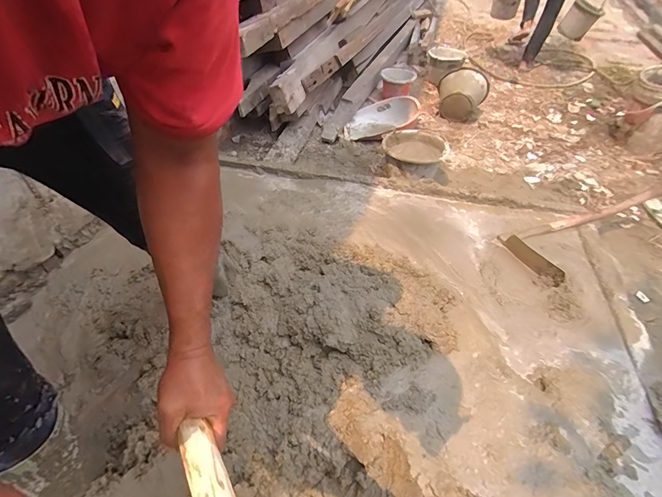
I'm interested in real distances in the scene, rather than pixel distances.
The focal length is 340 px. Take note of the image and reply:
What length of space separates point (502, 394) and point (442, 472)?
0.255 metres

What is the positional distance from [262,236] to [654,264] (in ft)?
5.021

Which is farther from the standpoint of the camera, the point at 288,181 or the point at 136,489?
the point at 288,181

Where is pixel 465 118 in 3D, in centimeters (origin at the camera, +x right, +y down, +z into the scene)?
(80.1, -77.7, 202.7)

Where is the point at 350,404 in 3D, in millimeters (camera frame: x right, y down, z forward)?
(43, 344, 747)

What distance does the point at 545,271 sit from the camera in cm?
111.3

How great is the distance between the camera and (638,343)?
942 millimetres

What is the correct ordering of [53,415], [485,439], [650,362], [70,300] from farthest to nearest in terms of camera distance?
[70,300], [650,362], [485,439], [53,415]

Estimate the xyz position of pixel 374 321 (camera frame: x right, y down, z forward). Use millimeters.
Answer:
(102, 172, 804)

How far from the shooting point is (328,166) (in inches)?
68.34

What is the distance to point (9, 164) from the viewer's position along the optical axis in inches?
20.00

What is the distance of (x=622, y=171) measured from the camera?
71.73 inches

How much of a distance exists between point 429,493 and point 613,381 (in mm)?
617

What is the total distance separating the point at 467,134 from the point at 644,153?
42.65 inches

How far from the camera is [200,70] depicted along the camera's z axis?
0.284 meters

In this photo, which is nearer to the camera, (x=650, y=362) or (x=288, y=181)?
(x=650, y=362)

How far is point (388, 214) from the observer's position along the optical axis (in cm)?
128.8

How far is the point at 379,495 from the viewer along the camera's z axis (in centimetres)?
67.9

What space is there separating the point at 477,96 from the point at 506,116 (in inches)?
13.60

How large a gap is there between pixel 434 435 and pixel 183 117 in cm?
75.6

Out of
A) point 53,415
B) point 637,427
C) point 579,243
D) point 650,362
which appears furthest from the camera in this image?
point 579,243

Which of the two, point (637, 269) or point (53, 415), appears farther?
point (637, 269)

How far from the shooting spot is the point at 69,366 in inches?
33.95
